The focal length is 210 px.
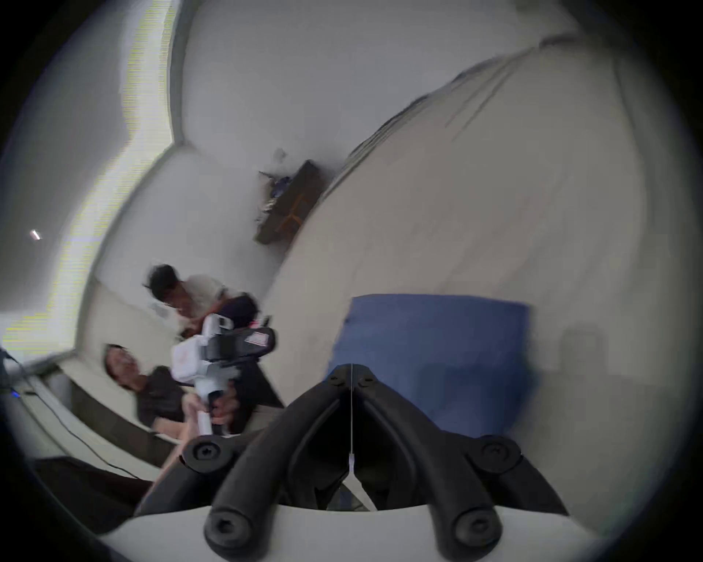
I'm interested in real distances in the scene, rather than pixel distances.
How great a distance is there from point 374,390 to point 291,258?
3.374 ft

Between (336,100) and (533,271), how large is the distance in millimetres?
1503

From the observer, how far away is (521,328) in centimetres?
13.7

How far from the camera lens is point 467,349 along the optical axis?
0.169 m

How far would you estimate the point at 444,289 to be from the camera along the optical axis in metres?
0.234

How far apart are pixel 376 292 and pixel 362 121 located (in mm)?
1361

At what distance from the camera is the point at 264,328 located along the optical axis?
266mm

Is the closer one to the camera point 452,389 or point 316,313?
point 452,389

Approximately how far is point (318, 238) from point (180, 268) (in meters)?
1.856

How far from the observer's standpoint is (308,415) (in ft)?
0.205

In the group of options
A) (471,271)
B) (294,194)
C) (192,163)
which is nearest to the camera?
(471,271)

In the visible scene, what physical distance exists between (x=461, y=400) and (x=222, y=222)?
8.068 feet

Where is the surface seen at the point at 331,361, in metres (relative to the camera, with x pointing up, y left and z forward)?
(-0.135, 0.033, 0.335)

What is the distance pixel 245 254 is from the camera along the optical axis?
2.097 metres

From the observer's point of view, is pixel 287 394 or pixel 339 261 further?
pixel 339 261

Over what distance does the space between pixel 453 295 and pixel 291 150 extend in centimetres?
192.1

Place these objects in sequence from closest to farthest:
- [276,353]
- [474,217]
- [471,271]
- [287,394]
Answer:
[471,271] → [474,217] → [287,394] → [276,353]

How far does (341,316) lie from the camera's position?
15.24 inches

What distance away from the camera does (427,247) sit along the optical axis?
29.6 centimetres

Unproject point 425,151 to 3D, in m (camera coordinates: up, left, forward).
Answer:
(0.348, -0.199, 0.466)

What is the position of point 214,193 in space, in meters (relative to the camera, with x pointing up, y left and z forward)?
(0.987, 1.541, 1.879)

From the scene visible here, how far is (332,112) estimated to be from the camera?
1130 millimetres

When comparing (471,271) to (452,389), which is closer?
(452,389)
